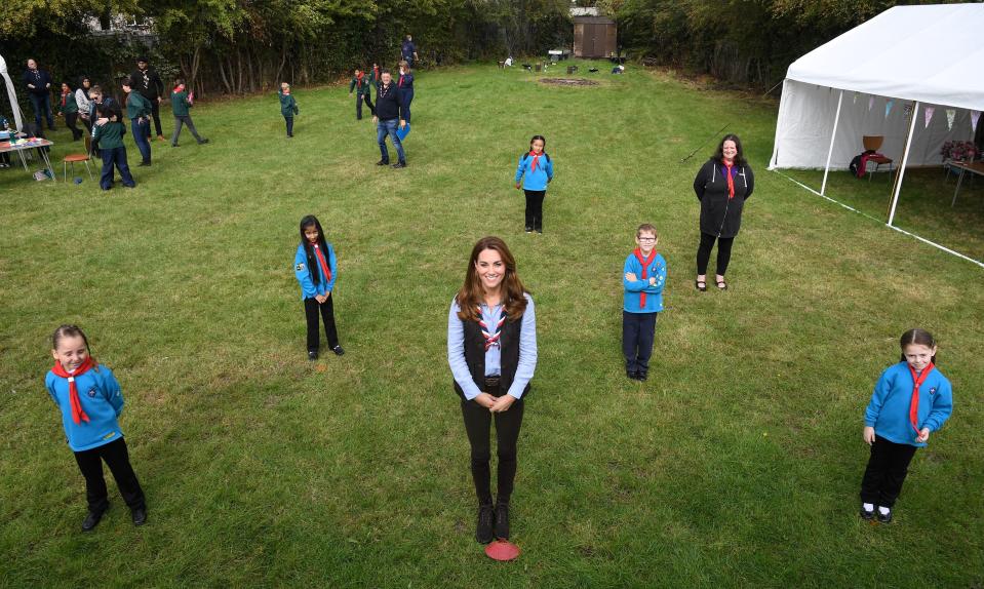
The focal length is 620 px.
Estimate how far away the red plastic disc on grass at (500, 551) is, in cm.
410.4
